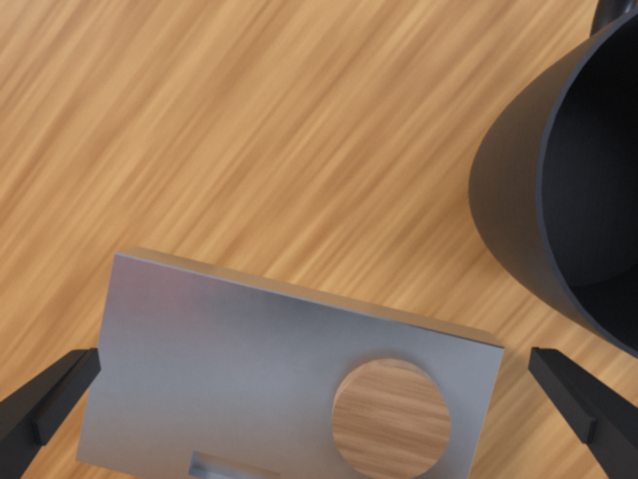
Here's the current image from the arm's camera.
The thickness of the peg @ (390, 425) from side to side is 1.4 in.
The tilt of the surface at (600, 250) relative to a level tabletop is 0 deg.
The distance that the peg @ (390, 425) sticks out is 0.3 in.
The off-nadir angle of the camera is 6 deg.
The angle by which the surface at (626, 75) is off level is 82 deg.
